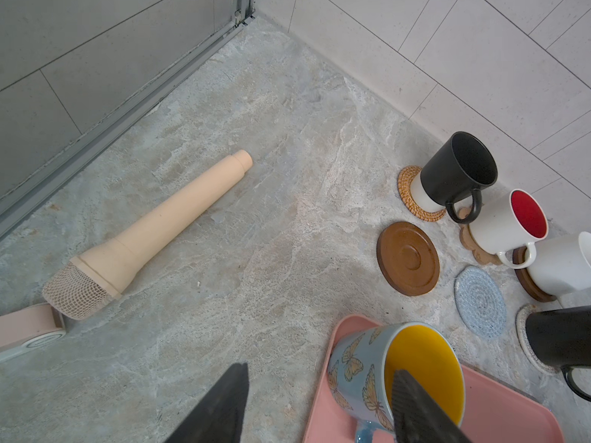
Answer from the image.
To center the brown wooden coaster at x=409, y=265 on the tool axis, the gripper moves 141 millimeters to the right and 134 millimeters down.
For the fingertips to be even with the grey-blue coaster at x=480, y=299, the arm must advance 262 millimeters.
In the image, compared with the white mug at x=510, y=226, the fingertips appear lower.
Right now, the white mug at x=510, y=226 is 435 millimeters from the gripper tips.
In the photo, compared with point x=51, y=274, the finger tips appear lower.
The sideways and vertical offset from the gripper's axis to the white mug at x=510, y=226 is 306 millimeters to the right and 87 millimeters down.
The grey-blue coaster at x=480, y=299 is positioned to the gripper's right.
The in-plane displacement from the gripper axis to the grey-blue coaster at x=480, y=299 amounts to 269 millimeters to the right and 197 millimeters down.
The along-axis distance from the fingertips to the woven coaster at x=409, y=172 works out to 404 millimeters.
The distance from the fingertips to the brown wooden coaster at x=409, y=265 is 328 millimeters.
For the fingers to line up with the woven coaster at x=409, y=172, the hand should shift 172 millimeters to the right.
